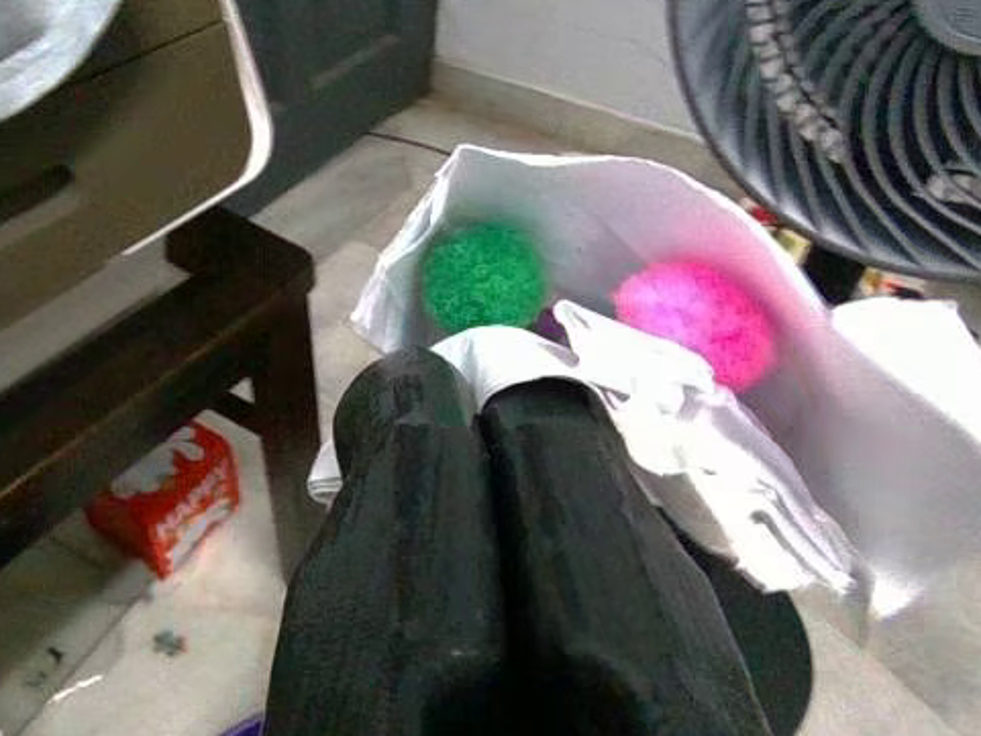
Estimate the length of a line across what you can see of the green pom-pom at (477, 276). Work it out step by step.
Physical size ≈ 1.8 cm
Edges: (419, 282), (541, 271)
Apparent size = √((541 − 419)² + (282 − 271)²) = 122 px
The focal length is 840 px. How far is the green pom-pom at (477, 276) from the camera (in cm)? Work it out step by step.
Depth = focal length × physical size ÷ apparent size = 840 × 1.8 ÷ 122 = 12.4 cm
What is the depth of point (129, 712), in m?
0.78
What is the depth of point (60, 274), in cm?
38.2
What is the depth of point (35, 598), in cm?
84.8
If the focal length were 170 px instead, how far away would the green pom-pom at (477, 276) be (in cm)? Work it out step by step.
Depth = focal length × physical size ÷ apparent size = 170 × 1.8 ÷ 122 = 2.5 cm
